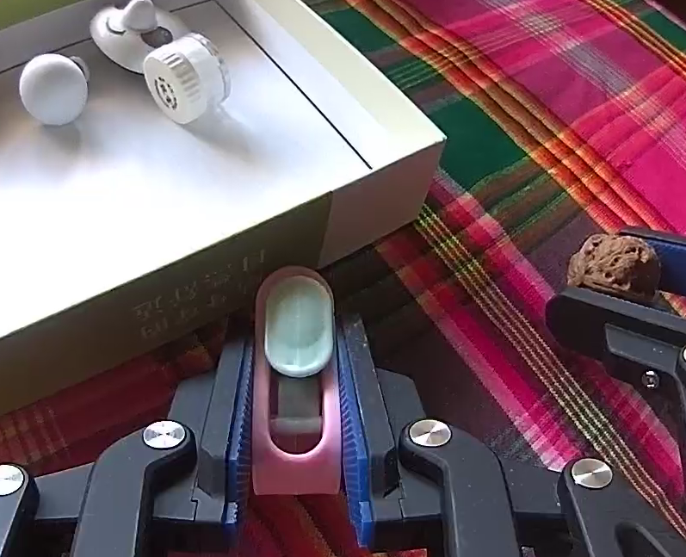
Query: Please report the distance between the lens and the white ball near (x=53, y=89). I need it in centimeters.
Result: 14.7 centimeters
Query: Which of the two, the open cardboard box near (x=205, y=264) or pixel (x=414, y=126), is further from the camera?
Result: pixel (x=414, y=126)
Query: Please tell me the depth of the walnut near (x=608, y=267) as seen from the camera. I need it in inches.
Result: 5.1 inches
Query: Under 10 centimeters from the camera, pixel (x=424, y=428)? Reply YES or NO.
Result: YES
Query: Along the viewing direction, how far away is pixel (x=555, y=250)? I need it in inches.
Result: 6.3 inches
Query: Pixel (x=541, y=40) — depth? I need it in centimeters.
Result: 22.4 centimeters
